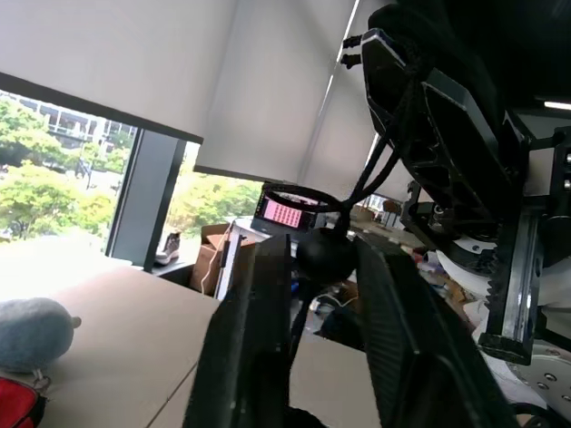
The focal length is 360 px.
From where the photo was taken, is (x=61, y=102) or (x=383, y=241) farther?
(x=61, y=102)

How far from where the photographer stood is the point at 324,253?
3.98 inches

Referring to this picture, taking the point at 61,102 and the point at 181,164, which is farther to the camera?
the point at 181,164

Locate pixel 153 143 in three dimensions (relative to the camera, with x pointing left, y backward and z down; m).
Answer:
(0.340, -0.925, -0.182)

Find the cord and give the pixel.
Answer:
(325, 253)

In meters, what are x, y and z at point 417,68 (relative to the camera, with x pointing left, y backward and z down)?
(-0.035, -0.094, -0.039)

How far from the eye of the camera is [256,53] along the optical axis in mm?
1011

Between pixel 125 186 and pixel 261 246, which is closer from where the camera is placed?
pixel 261 246

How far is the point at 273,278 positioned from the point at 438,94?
0.07 meters

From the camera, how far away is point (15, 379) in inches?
11.50

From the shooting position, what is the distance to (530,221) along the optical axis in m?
0.12

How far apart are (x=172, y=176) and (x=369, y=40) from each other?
906 mm

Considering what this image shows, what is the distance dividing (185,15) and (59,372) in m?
0.70

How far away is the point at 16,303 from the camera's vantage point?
12.05 inches

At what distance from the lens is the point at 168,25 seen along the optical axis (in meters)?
0.71

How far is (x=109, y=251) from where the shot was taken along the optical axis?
93.4 centimetres

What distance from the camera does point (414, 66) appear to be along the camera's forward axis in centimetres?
9.5

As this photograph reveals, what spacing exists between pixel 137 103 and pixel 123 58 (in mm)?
90
